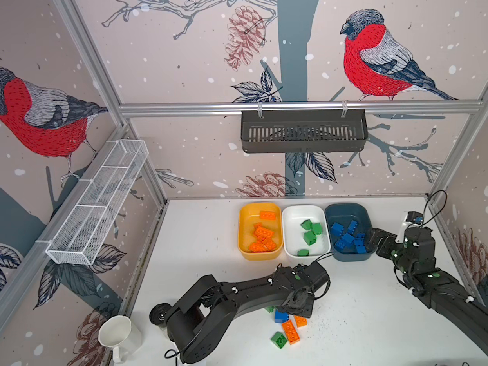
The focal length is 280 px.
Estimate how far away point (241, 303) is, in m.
0.504
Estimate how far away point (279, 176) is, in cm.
120.0
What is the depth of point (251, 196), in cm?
127.1
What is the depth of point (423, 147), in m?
1.098
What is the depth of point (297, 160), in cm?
114.8
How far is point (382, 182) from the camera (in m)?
1.230
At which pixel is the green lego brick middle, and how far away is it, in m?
(317, 227), 1.087 m
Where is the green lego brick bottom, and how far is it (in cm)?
(278, 336), 83.9 cm
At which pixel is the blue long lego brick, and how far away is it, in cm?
(353, 225), 109.9 cm
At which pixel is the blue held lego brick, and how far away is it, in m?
(347, 244), 1.054 m
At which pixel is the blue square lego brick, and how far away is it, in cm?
(337, 229), 108.8 cm
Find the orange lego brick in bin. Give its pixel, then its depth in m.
(264, 214), 1.159 m
